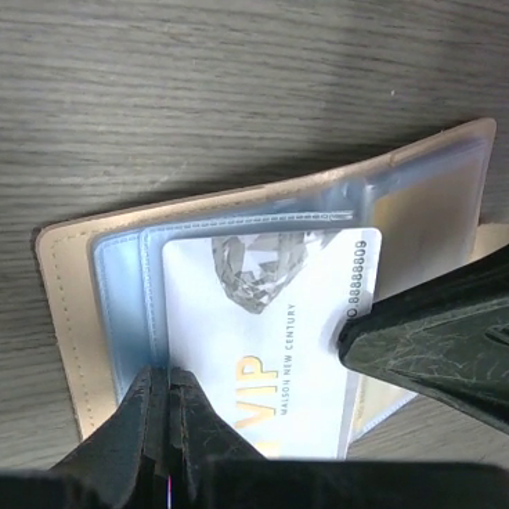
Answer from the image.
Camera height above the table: 12 cm
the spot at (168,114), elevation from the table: 0 cm
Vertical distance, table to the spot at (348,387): 3 cm
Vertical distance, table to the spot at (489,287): 5 cm
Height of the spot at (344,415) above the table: 3 cm
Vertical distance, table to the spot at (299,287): 2 cm
